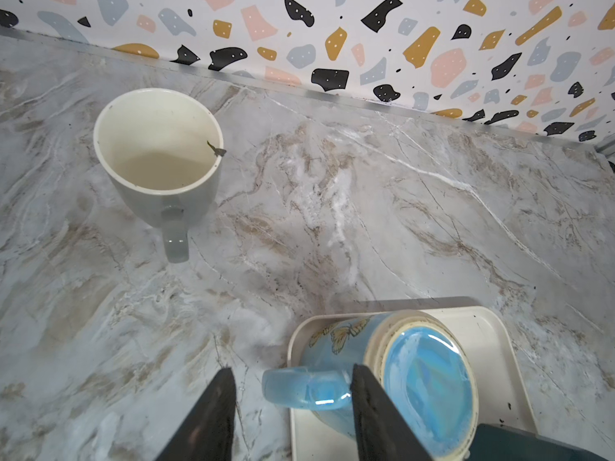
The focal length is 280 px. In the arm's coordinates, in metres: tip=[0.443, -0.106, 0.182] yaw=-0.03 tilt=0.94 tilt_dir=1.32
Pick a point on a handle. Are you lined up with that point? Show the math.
Handle: pixel (299, 387)
Where the gripper would land, going straight down: (236, 375)
Offset right in the picture ≈ 0.027 m
Offset up in the picture ≈ -0.004 m
Picture right, in the arm's axes = (cos(yaw), sin(yaw)) = (cos(-0.03), sin(-0.03)) = (1.000, -0.030)
Picture up, in the arm's axes = (-sin(yaw), cos(yaw)) = (0.030, 1.000)
Move = offset right × picture right + offset up × picture up = 0.027 × (1.000, -0.030) + (-0.004) × (0.030, 1.000) = (0.027, -0.005) m
Goal = tip + move = (0.443, -0.106) + (0.027, -0.005) = (0.470, -0.111) m
Length of the move = √(0.027² + (-0.005)²) = 0.027 m
Lined up (within 0.02 m)? 0.027 ≥ 0.02, so no
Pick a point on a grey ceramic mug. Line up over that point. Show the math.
Grey ceramic mug: pixel (157, 136)
Where the gripper would land, going straight down: (236, 375)
Offset right in the picture ≈ -0.087 m
Offset up in the picture ≈ 0.166 m
Picture right, in the arm's axes = (cos(yaw), sin(yaw)) = (cos(-0.03), sin(-0.03)) = (1.000, -0.030)
Picture up, in the arm's axes = (-sin(yaw), cos(yaw)) = (0.030, 1.000)
Move = offset right × picture right + offset up × picture up = -0.087 × (1.000, -0.030) + 0.166 × (0.030, 1.000) = (-0.082, 0.169) m
Goal = tip + move = (0.443, -0.106) + (-0.082, 0.169) = (0.361, 0.063) m
Length of the move = √((-0.082)² + 0.169²) = 0.188 m
Lined up before the move (within 0.02 m)? 0.188 ≥ 0.02, so no
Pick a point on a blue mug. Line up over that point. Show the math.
Blue mug: pixel (406, 346)
Where the gripper would land, going straight down: (236, 375)
Offset right in the picture ≈ 0.089 m
Offset up in the picture ≈ 0.017 m
Picture right, in the arm's axes = (cos(yaw), sin(yaw)) = (cos(-0.03), sin(-0.03)) = (1.000, -0.030)
Picture up, in the arm's axes = (-sin(yaw), cos(yaw)) = (0.030, 1.000)
Move = offset right × picture right + offset up × picture up = 0.089 × (1.000, -0.030) + 0.017 × (0.030, 1.000) = (0.090, 0.014) m
Goal = tip + move = (0.443, -0.106) + (0.090, 0.014) = (0.533, -0.092) m
Length of the move = √(0.090² + 0.014²) = 0.091 m
Lined up before the move (within 0.02 m)? 0.091 ≥ 0.02, so no
